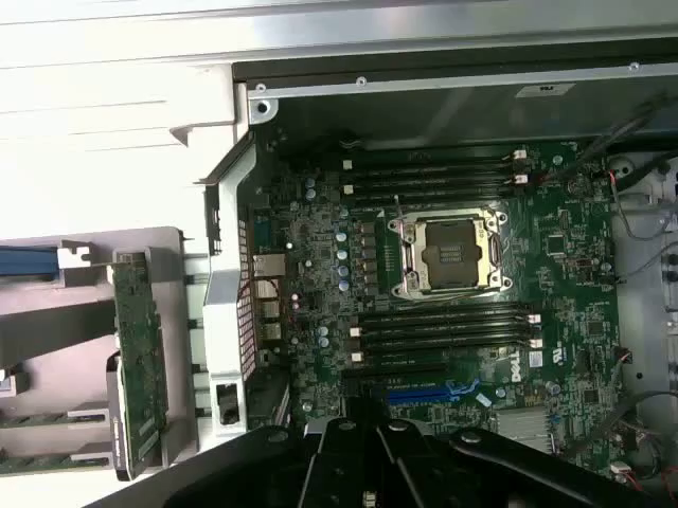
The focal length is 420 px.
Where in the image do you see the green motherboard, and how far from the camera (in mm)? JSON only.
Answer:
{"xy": [317, 275], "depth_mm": 355}

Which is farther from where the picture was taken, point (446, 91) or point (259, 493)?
point (446, 91)

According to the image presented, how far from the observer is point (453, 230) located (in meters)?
0.354

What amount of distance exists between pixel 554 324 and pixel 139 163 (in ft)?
1.287

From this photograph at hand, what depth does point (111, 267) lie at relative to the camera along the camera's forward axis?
0.287m

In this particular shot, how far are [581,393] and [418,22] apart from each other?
356 millimetres

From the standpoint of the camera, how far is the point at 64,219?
1.218ft

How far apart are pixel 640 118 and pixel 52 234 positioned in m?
0.472

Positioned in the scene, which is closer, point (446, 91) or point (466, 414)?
point (446, 91)

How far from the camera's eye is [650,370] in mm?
354

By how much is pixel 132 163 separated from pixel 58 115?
0.266ft

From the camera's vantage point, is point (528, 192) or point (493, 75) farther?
point (528, 192)

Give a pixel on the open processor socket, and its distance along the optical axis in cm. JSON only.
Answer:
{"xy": [446, 252], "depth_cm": 35.3}

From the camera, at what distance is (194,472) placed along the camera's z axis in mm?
84

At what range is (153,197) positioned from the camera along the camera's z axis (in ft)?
1.223

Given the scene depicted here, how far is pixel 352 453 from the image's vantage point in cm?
9.1

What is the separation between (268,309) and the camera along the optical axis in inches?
13.30

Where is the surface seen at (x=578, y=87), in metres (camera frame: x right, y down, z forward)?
(0.144, -0.103, 0.247)

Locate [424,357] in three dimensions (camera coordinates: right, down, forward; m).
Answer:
(0.074, 0.083, 0.355)
